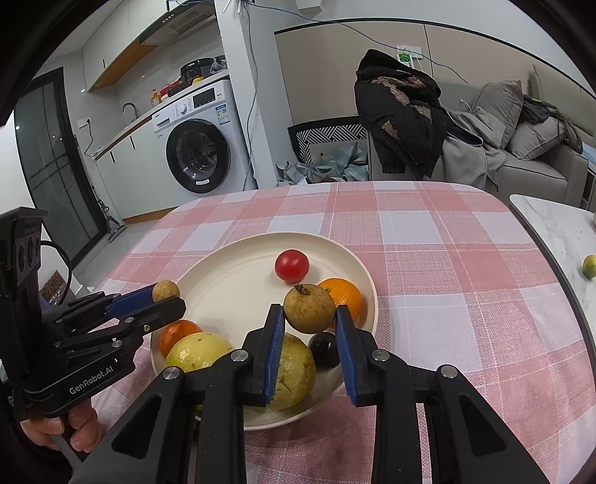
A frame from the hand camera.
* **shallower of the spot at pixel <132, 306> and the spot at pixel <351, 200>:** spot at pixel <132, 306>
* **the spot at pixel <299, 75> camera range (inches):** 48.2
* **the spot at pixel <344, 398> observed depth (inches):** 5.2
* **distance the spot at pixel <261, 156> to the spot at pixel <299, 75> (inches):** 29.4
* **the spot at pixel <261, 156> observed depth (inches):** 45.6
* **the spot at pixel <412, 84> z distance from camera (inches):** 26.8
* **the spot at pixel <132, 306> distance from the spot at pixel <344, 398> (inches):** 7.1
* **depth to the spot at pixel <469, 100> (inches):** 37.2
